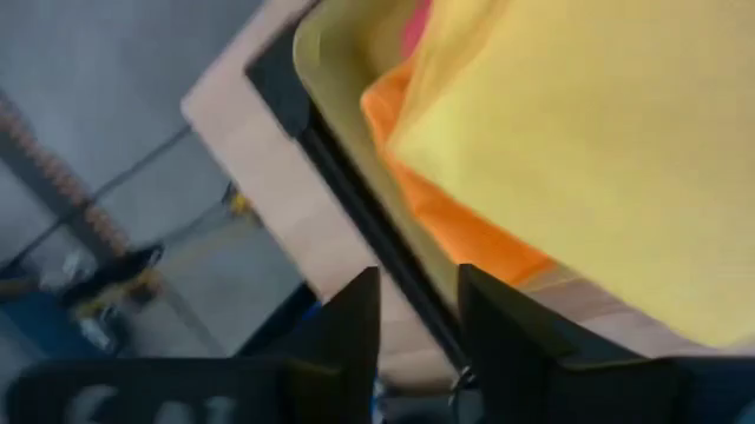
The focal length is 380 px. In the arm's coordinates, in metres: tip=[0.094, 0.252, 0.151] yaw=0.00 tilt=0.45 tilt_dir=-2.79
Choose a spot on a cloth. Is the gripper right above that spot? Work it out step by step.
Cloth: at (575, 125)
Going straight down, the gripper lands at: (468, 195)
Offset right in the picture: about 0.034 m
Offset up in the picture: about 0.033 m
Picture right, in the arm's axes = (cos(yaw), sin(yaw)) = (cos(0.00), sin(0.00)) = (1.000, 0.000)
Picture up, in the arm's axes = (-sin(yaw), cos(yaw)) = (0.000, 1.000)
Move = offset right * picture right + offset up * picture up = 0.034 * (1.000, 0.000) + 0.033 * (0.000, 1.000) = (0.034, 0.033) m
New position = tip + move = (0.094, 0.252) + (0.034, 0.033) = (0.128, 0.285) m
Distance to move = sqrt(0.034^2 + 0.033^2) = 0.047 m
Lined up (within 0.02 m)? 0.047 >= 0.02, so no
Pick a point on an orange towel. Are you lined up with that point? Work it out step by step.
Orange towel: at (473, 240)
Going straight down, the gripper lands at: (468, 195)
Offset right in the picture: about -0.001 m
Offset up in the picture: about -0.044 m
Picture right, in the arm's axes = (cos(yaw), sin(yaw)) = (cos(0.00), sin(0.00)) = (1.000, 0.000)
Picture up, in the arm's axes = (-sin(yaw), cos(yaw)) = (0.000, 1.000)
Move = offset right * picture right + offset up * picture up = -0.001 * (1.000, 0.000) + (-0.044) * (0.000, 1.000) = (-0.001, -0.044) m
New position = tip + move = (0.094, 0.252) + (-0.001, -0.044) = (0.093, 0.208) m
Distance to move = sqrt((-0.001)^2 + (-0.044)^2) = 0.044 m
Lined up (within 0.02 m)? 0.044 >= 0.02, so no
